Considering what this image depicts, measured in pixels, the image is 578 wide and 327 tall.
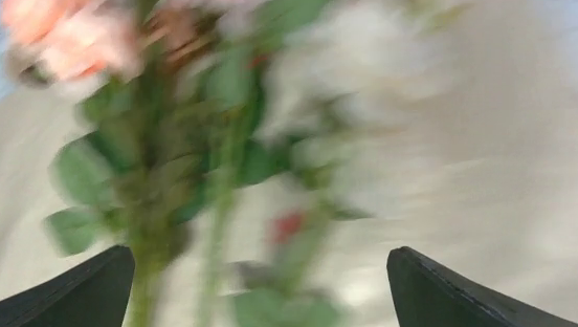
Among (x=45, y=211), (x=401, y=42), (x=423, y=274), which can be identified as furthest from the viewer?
(x=45, y=211)

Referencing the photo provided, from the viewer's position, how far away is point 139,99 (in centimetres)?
27.8

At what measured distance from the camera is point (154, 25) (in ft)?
0.889

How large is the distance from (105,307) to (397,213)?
19.2cm

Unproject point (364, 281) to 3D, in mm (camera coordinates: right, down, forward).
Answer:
(46, 72, 274)

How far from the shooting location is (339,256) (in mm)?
279

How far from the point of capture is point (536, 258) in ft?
0.816

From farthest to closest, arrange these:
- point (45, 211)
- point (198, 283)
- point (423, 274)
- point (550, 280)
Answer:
point (45, 211)
point (198, 283)
point (550, 280)
point (423, 274)

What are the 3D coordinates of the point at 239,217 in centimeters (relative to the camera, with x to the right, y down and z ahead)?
(-3.4, 3.6, 30.0)

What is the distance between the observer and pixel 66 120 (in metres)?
0.349

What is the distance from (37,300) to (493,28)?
0.262 metres

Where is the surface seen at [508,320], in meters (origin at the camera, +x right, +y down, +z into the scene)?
(0.040, 0.029, 0.084)

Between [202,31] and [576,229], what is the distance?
23.3 centimetres

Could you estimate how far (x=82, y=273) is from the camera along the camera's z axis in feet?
0.355

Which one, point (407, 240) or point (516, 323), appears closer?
point (516, 323)

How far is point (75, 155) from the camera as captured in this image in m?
0.301

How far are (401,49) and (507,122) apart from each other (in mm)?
93

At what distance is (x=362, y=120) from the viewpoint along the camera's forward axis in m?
0.220

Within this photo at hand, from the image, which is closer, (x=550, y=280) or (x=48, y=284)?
(x=48, y=284)

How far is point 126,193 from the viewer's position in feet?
0.952

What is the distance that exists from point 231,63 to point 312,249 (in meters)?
0.122

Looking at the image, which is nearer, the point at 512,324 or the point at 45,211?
the point at 512,324

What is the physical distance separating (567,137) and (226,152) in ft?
0.617
